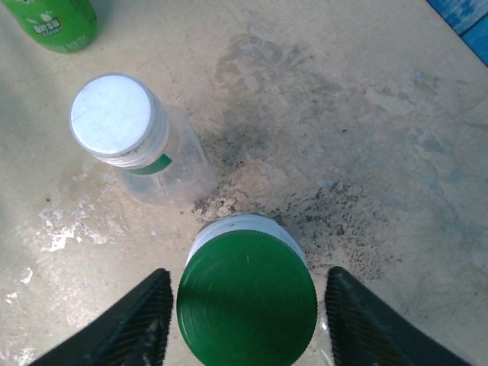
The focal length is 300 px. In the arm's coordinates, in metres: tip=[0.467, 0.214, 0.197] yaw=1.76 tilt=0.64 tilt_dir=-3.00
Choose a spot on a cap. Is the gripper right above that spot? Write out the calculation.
Cap: pixel (246, 300)
Going straight down, the gripper lands at: (248, 283)
Offset right in the picture ≈ -0.001 m
Offset up in the picture ≈ -0.004 m
Picture right, in the arm's axes = (cos(yaw), sin(yaw)) = (cos(1.76), sin(1.76)) = (-0.188, 0.982)
Picture up, in the arm's axes = (-sin(yaw), cos(yaw)) = (-0.982, -0.188)
Move = offset right · picture right + offset up · picture up = -0.001 · (-0.188, 0.982) + (-0.004) · (-0.982, -0.188) = (0.004, 0.000) m
Target = tip + move = (0.467, 0.214) + (0.004, 0.000) = (0.471, 0.214) m
Distance to move = √(0.004² + 0.000²) = 0.004 m
Lined up (within 0.02 m)? 0.004 < 0.02, so yes
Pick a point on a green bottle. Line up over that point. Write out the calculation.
Green bottle: pixel (62, 26)
Going straight down, the gripper lands at: (248, 283)
Offset right in the picture ≈ -0.167 m
Offset up in the picture ≈ 0.203 m
Picture right, in the arm's axes = (cos(yaw), sin(yaw)) = (cos(1.76), sin(1.76)) = (-0.188, 0.982)
Picture up, in the arm's axes = (-sin(yaw), cos(yaw)) = (-0.982, -0.188)
Move = offset right · picture right + offset up · picture up = -0.167 · (-0.188, 0.982) + 0.203 · (-0.982, -0.188) = (-0.168, -0.202) m
Target = tip + move = (0.467, 0.214) + (-0.168, -0.202) = (0.299, 0.012) m
Distance to move = √((-0.168)² + (-0.202)²) = 0.263 m
Already lined up (within 0.02 m)? 0.263 ≥ 0.02, so no
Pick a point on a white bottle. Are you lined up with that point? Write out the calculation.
White bottle: pixel (120, 123)
Going straight down, the gripper lands at: (248, 283)
Offset right in the picture ≈ -0.054 m
Offset up in the picture ≈ 0.062 m
Picture right, in the arm's axes = (cos(yaw), sin(yaw)) = (cos(1.76), sin(1.76)) = (-0.188, 0.982)
Picture up, in the arm's axes = (-sin(yaw), cos(yaw)) = (-0.982, -0.188)
Move = offset right · picture right + offset up · picture up = -0.054 · (-0.188, 0.982) + 0.062 · (-0.982, -0.188) = (-0.051, -0.065) m
Target = tip + move = (0.467, 0.214) + (-0.051, -0.065) = (0.416, 0.149) m
Distance to move = √((-0.051)² + (-0.065)²) = 0.083 m
Lined up (within 0.02 m)? 0.083 ≥ 0.02, so no
